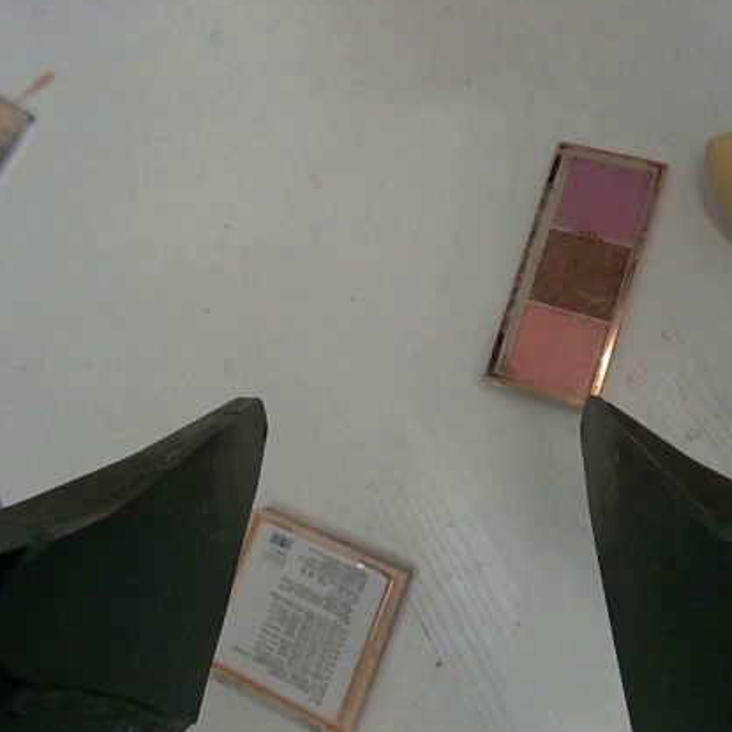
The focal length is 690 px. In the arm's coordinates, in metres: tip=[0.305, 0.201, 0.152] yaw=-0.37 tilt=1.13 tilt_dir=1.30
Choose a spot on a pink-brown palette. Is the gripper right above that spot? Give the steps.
Pink-brown palette: pixel (565, 311)
Where the gripper would land: (501, 457)
Error right in the image ≈ 0.027 m
Error up in the image ≈ 0.058 m
Image right, in the arm's axes = (cos(yaw), sin(yaw)) = (cos(-0.37), sin(-0.37)) = (0.932, -0.362)
Image up, in the arm's axes = (-sin(yaw), cos(yaw)) = (0.362, 0.932)
Move = error right * image right + error up * image up = 0.027 * (0.932, -0.362) + 0.058 * (0.362, 0.932) = (0.046, 0.044) m
Goal = tip + move = (0.305, 0.201) + (0.046, 0.044) = (0.351, 0.245) m
Length of the move = sqrt(0.046^2 + 0.044^2) = 0.064 m
Lined up (within 0.02 m)? 0.064 >= 0.02, so no
